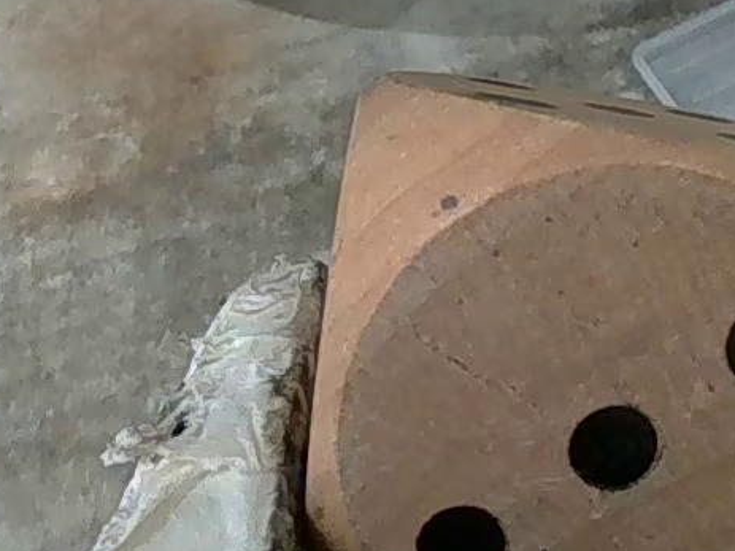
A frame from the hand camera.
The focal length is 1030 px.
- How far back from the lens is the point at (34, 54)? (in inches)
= 37.9
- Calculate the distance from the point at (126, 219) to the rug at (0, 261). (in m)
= 0.108
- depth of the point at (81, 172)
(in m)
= 0.889
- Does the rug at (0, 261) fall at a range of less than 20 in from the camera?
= No.
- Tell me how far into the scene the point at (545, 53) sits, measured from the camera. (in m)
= 0.842
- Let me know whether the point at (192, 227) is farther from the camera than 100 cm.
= No.
